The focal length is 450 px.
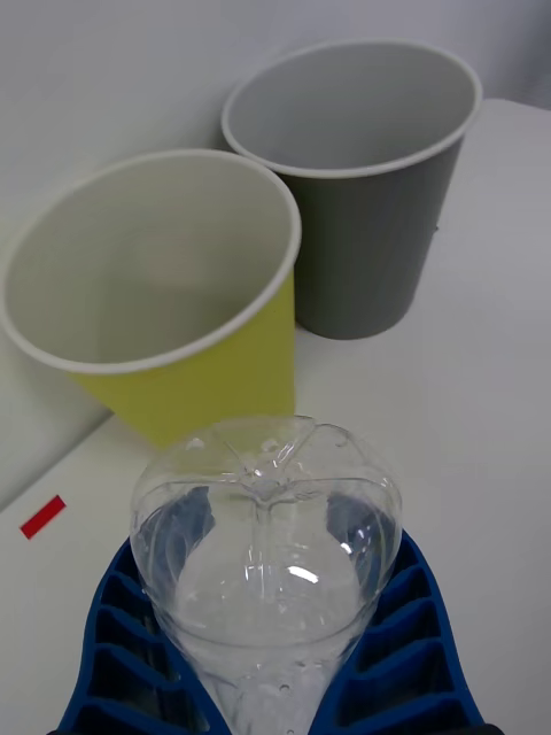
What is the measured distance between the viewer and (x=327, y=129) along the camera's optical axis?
47.4 cm

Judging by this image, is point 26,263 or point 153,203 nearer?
point 26,263

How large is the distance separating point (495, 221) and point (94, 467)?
561 mm

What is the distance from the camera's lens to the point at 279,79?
427mm

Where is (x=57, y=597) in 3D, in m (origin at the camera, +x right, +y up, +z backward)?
(-0.193, -0.204, -0.401)

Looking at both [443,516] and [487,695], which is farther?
[443,516]

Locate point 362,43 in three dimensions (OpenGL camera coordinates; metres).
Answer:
(0.082, 0.304, -0.415)

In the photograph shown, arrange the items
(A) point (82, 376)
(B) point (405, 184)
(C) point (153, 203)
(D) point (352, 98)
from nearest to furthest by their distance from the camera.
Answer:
(A) point (82, 376)
(B) point (405, 184)
(C) point (153, 203)
(D) point (352, 98)

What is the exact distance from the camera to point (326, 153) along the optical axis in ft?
1.610

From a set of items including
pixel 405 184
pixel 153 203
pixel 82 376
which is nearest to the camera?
pixel 82 376

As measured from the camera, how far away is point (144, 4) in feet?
1.051

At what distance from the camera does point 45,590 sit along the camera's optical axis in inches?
15.95

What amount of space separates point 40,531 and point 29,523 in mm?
16

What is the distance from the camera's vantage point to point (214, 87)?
0.394m

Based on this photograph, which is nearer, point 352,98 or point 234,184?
point 234,184

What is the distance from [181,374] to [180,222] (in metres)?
0.189

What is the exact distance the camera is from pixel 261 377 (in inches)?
12.84

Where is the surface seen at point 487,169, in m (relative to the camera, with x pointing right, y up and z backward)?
(0.300, 0.281, -0.628)

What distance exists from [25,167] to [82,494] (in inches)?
11.81

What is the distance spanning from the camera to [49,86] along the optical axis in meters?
0.303

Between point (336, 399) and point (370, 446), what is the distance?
6.1cm

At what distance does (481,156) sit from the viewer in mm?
645
